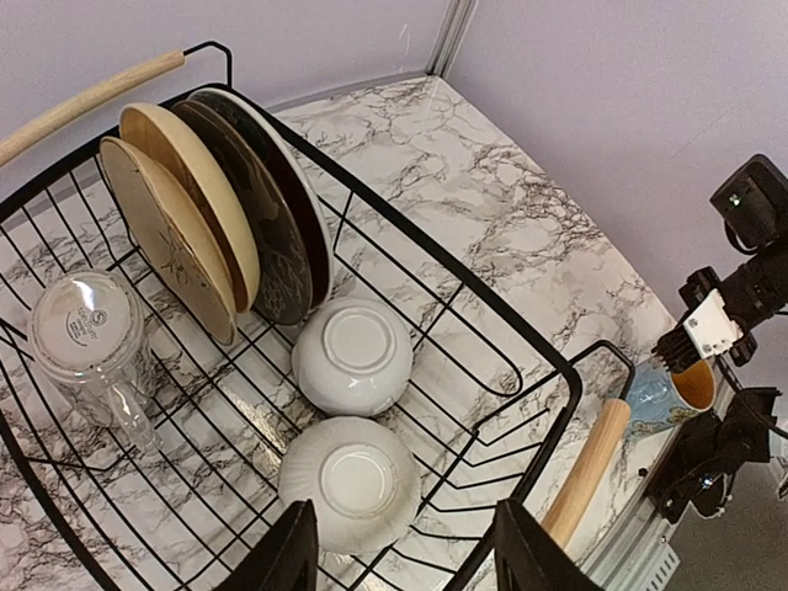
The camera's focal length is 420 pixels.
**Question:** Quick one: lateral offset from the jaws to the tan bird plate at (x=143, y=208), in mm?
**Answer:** left: 234 mm

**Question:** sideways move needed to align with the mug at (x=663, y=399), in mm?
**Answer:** right: 263 mm

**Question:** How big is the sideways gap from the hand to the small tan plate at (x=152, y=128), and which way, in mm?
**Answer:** left: 167 mm

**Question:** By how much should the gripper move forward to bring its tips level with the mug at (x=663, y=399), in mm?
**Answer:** 226 mm

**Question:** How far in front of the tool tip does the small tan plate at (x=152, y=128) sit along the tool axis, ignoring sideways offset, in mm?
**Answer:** 189 mm

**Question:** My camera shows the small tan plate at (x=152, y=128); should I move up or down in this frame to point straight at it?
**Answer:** up

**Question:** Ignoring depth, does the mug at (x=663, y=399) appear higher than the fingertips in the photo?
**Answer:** yes

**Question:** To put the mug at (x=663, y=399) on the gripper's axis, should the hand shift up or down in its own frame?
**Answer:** down

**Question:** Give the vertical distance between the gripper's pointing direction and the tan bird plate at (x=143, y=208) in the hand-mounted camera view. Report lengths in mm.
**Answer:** up: 36 mm

